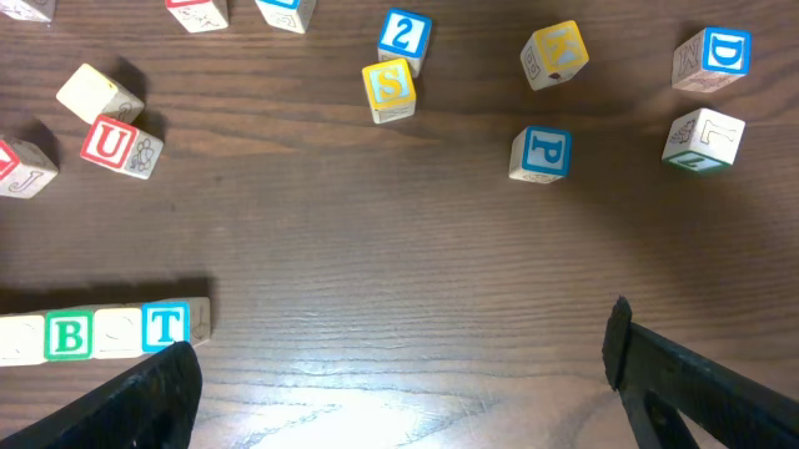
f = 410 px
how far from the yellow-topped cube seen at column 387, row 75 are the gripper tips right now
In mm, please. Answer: ~212 mm.
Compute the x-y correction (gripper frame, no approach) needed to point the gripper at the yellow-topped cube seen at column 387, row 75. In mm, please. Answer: Left 7 mm and up 49 mm.
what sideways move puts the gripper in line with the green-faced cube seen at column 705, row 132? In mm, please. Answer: Right 200 mm.
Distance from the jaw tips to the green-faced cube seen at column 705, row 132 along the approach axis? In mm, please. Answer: ~191 mm.
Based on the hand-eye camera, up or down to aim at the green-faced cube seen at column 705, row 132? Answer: Up.
